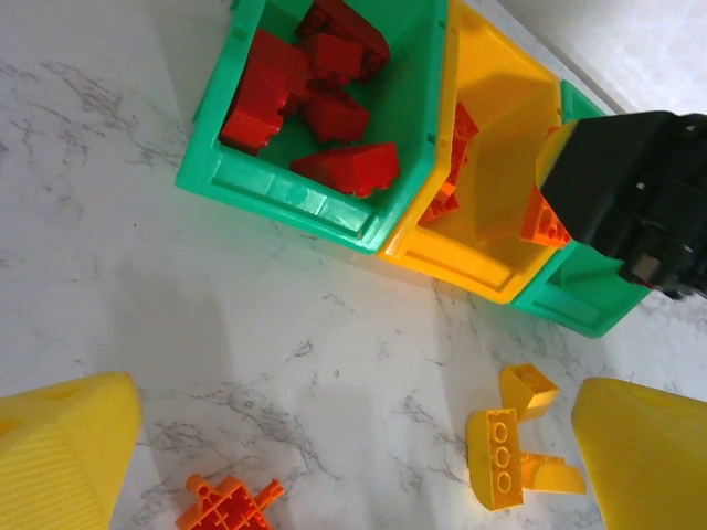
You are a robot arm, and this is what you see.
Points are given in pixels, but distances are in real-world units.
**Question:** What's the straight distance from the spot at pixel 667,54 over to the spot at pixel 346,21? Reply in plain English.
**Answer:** roughly 451 millimeters

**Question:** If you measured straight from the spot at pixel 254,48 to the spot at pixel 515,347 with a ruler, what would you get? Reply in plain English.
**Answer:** About 296 millimeters, straight-line.

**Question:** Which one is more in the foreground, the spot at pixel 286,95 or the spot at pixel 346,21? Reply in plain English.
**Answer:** The spot at pixel 286,95 is in front.

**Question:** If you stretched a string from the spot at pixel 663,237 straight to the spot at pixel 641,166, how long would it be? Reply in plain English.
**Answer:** approx 30 millimeters

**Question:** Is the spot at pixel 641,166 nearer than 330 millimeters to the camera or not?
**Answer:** Yes

